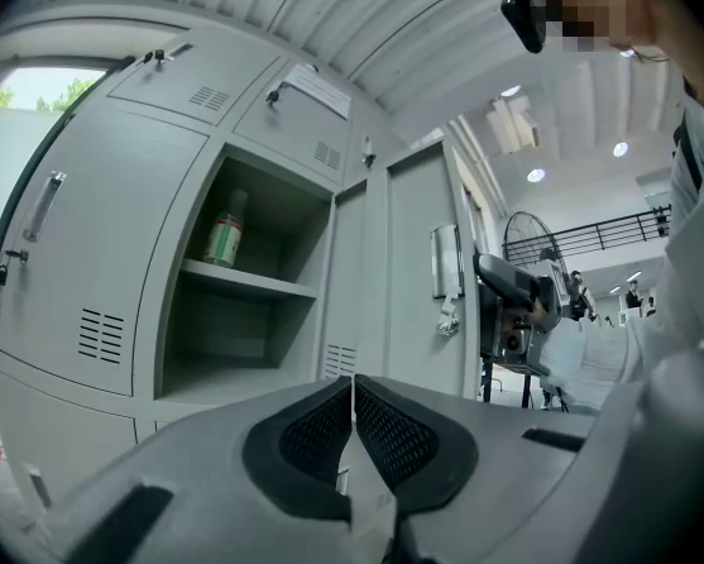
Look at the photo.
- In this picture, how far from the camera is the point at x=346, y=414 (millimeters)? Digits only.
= 96
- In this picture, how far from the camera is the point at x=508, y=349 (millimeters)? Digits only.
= 192
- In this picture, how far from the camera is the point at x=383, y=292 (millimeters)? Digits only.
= 267
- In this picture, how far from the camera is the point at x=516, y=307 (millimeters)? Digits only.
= 198
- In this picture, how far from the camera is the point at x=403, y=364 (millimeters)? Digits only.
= 231
